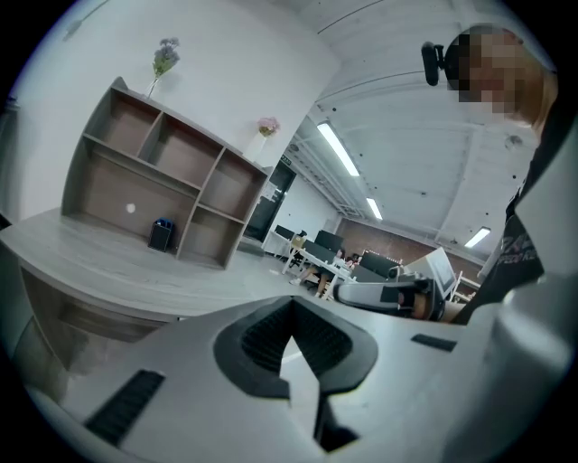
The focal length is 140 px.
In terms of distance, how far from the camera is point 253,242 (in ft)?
10.486

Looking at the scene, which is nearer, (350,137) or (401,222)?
(350,137)

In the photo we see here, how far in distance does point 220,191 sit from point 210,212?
10.0 centimetres

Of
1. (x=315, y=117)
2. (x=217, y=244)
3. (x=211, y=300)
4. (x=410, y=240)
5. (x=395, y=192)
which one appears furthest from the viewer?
(x=410, y=240)

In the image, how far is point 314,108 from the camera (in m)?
1.341

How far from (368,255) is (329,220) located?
108.80 inches

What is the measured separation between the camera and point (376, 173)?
80.11 inches

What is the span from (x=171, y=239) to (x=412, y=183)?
2851mm

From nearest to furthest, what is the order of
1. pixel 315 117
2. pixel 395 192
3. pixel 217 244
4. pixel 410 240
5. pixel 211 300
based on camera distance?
pixel 211 300, pixel 217 244, pixel 315 117, pixel 395 192, pixel 410 240

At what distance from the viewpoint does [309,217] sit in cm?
386.6

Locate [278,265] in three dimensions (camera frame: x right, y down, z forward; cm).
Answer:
(-26.8, 78.3, 304.5)

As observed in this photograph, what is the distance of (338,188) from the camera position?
121.96 inches

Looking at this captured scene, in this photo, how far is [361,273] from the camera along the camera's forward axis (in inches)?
63.40

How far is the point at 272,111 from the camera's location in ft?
1.839

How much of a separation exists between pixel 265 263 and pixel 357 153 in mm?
2622

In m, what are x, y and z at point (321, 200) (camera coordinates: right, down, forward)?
(0.908, -0.911, 3.940)

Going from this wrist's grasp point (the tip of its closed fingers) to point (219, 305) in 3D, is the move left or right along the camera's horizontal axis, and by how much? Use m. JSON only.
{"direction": "left", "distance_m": 0.213}

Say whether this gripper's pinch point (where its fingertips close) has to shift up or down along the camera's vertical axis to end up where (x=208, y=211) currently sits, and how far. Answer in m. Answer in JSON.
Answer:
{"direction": "up", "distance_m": 0.139}

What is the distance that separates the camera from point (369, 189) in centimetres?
262.1

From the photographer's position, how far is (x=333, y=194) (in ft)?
12.231

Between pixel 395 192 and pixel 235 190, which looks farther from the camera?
pixel 395 192

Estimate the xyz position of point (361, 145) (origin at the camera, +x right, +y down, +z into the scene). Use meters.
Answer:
(1.013, -1.223, 1.630)

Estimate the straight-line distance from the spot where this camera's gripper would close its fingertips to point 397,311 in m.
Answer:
0.110

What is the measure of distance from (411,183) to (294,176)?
2.462 metres

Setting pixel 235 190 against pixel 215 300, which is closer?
pixel 215 300

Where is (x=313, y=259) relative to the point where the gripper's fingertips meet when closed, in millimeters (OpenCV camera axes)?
(375, 406, 2078)

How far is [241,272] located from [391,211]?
353.4 cm
